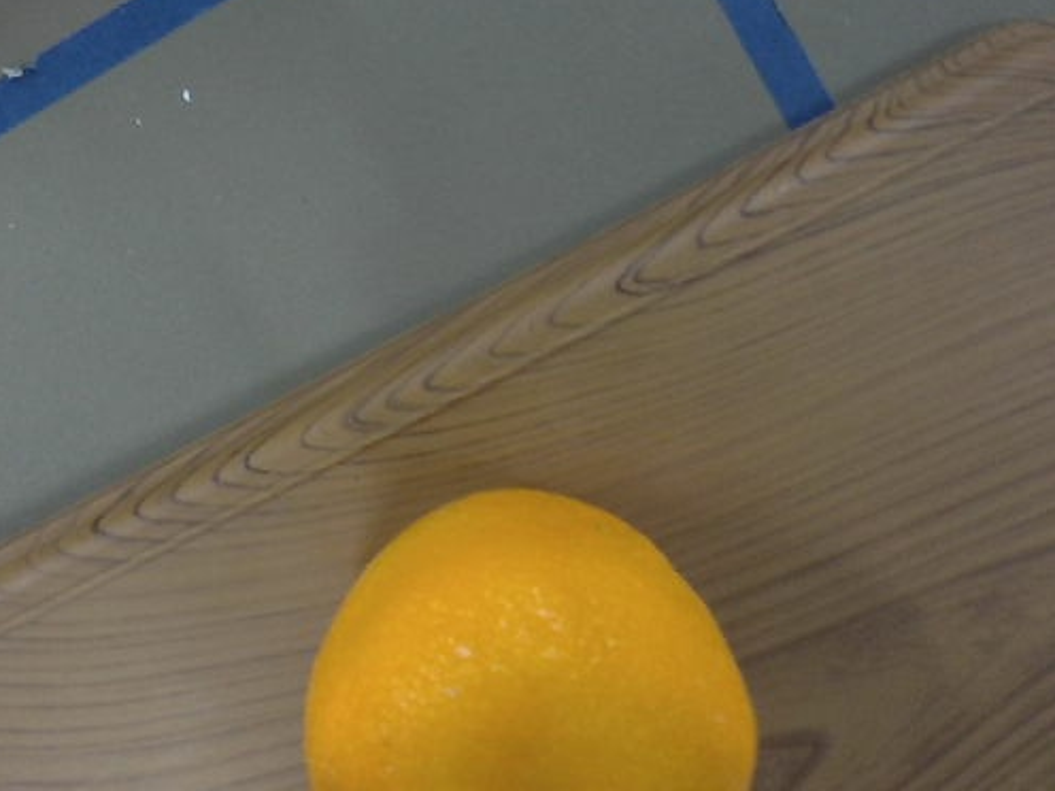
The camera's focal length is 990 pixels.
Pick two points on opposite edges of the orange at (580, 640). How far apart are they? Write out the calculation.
Actual size ≈ 6.5 cm
Edge pixels: (324, 640), (724, 640)
Size in pixels = 724 − 324 = 400 px
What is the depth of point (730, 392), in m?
0.190
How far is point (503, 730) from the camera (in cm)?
14.2
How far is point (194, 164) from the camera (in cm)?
20.4
